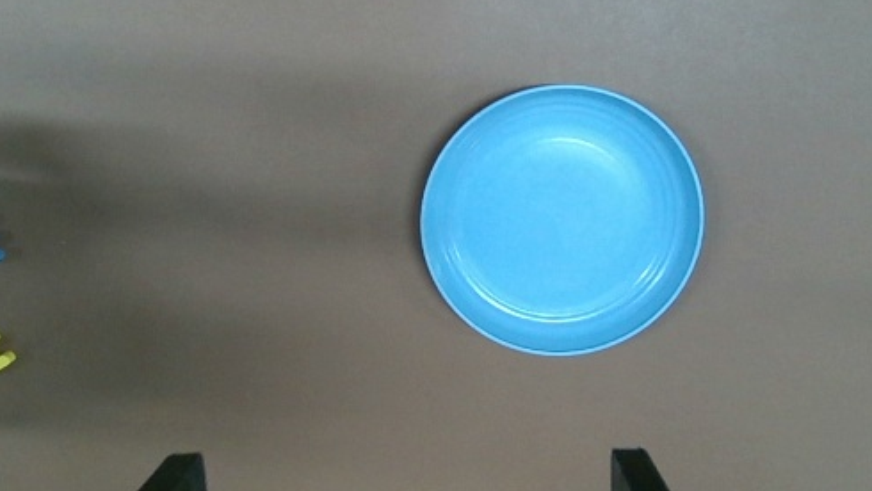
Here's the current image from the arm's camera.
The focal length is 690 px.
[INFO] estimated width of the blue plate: 19.7 cm
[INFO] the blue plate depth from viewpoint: 49.7 cm
